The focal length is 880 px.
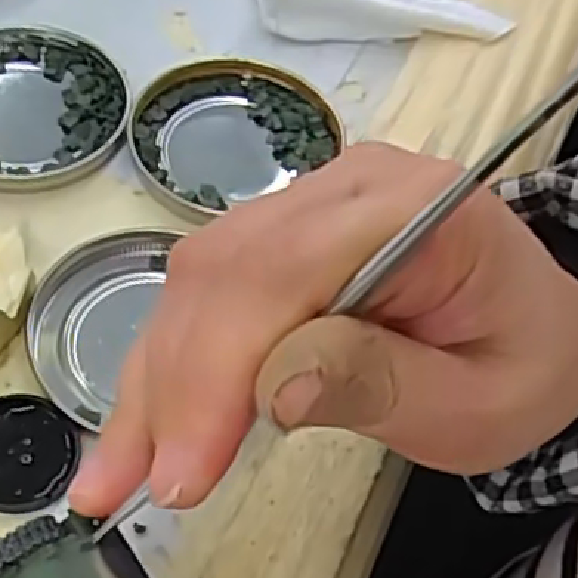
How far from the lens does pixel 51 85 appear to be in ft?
1.121

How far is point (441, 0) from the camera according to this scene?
393 mm

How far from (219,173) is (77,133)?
0.055m

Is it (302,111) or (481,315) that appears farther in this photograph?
(302,111)

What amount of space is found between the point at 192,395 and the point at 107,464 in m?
0.034

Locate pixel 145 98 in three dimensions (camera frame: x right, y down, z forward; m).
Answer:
(-0.055, -0.072, 0.336)

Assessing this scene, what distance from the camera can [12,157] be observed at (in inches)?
12.47

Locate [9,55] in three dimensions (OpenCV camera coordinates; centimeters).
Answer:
(-11.2, -9.3, 34.6)

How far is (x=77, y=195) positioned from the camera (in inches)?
12.36

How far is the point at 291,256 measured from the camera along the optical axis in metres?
0.152

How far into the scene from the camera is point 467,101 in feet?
1.190

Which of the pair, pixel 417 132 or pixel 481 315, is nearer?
pixel 481 315

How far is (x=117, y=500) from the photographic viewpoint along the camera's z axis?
0.559 ft

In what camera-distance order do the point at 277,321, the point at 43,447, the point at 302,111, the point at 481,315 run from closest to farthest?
1. the point at 277,321
2. the point at 481,315
3. the point at 43,447
4. the point at 302,111

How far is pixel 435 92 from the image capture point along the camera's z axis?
365 mm

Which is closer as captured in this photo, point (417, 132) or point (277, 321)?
point (277, 321)

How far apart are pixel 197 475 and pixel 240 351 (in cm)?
2.4

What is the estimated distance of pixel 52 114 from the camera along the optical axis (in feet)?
1.091

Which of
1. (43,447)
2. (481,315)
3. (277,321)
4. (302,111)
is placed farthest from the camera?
(302,111)

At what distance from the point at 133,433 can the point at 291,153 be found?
0.185 metres

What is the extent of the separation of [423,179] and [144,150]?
175 millimetres

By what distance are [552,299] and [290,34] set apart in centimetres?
22.0

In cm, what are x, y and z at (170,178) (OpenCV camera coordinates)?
(-4.4, -4.1, 32.3)
